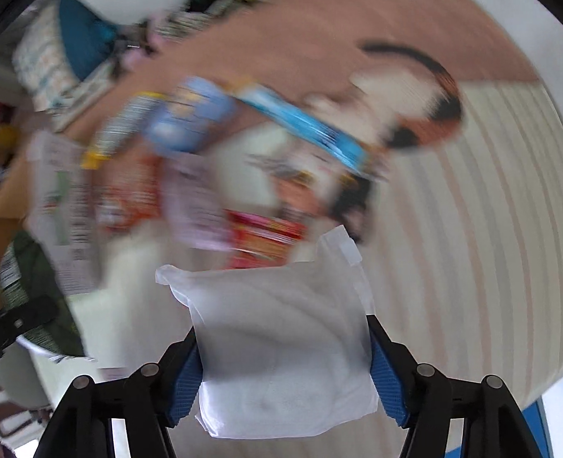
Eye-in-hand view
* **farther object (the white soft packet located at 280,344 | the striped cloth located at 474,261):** The striped cloth.
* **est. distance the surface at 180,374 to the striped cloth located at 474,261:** 26.2 cm.
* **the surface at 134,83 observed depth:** 30.9 cm.
